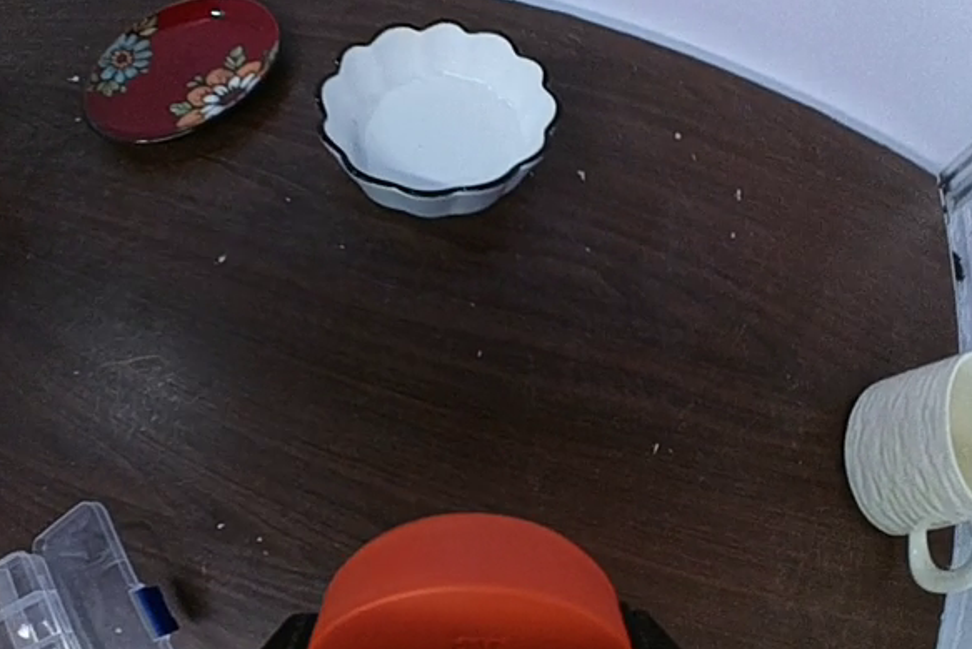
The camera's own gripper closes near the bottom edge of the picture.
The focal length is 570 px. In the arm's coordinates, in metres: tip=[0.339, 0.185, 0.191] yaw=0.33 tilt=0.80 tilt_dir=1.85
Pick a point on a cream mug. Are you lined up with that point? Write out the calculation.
Cream mug: pixel (919, 452)
Where the gripper would land, going straight down: (469, 643)
Gap right in the picture ≈ 0.242 m
Gap up in the picture ≈ 0.044 m
Picture right, in the arm's axes = (cos(yaw), sin(yaw)) = (cos(0.33), sin(0.33)) = (0.946, 0.324)
Picture up, in the arm's axes = (-sin(yaw), cos(yaw)) = (-0.324, 0.946)
Move = gap right × picture right + gap up × picture up = 0.242 × (0.946, 0.324) + 0.044 × (-0.324, 0.946) = (0.215, 0.120) m
Target = tip + move = (0.339, 0.185) + (0.215, 0.120) = (0.554, 0.305) m
Distance to move = √(0.215² + 0.120²) = 0.246 m
Lined up (within 0.02 m)? 0.246 ≥ 0.02, so no
